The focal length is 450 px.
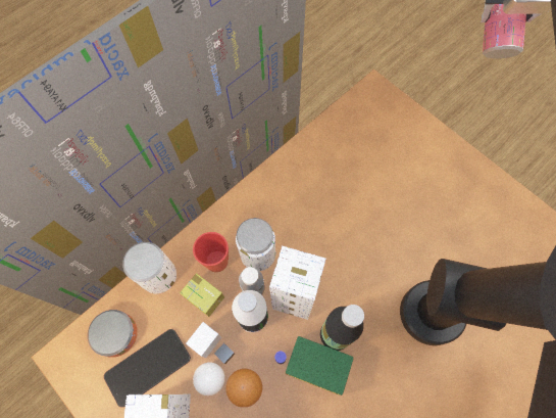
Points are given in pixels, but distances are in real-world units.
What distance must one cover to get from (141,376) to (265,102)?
84.8cm

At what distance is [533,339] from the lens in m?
0.837

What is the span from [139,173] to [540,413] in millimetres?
956

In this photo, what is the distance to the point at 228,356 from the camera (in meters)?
0.806

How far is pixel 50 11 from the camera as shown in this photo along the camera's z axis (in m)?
2.427

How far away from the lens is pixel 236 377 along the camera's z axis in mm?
765

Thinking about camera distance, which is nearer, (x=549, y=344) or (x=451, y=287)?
(x=451, y=287)

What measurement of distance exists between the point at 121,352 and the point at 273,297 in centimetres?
30.8

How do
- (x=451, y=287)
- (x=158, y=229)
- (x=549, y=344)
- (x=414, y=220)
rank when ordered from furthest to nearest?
(x=158, y=229)
(x=414, y=220)
(x=549, y=344)
(x=451, y=287)

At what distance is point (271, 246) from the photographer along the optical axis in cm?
80.2

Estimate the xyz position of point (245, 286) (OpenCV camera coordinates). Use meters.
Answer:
(-0.059, 0.140, 0.800)

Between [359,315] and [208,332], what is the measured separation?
0.982ft

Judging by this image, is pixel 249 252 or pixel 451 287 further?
pixel 249 252

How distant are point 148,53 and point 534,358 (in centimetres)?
92.9

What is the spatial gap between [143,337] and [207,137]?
596mm

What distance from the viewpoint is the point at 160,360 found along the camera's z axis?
82.1cm

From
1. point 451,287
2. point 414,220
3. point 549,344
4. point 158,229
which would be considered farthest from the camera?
point 158,229

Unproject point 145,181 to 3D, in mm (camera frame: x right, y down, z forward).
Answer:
(-347, -72, 1165)

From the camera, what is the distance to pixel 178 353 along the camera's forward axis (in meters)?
0.826

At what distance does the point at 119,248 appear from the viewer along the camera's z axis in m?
1.314

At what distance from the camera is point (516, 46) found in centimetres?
78.7

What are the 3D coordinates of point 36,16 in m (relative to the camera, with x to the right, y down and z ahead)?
(-1.298, -1.029, 2.415)

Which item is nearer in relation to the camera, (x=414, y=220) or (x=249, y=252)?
(x=249, y=252)
